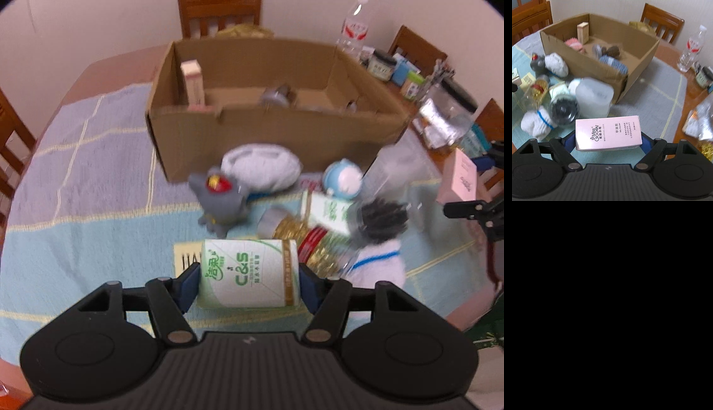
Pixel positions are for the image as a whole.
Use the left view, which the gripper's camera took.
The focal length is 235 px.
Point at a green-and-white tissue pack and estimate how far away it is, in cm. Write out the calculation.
Pixel: (249, 273)
Edges: (200, 273), (298, 273)
Apparent size = 298 - 200 = 98 px
Real size ≈ 5.7 cm
Depth = focal length × real size / apparent size = 235 × 5.7 / 98 = 13.7 cm
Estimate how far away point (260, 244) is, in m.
0.140
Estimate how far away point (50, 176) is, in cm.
26.5
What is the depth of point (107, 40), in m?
0.759
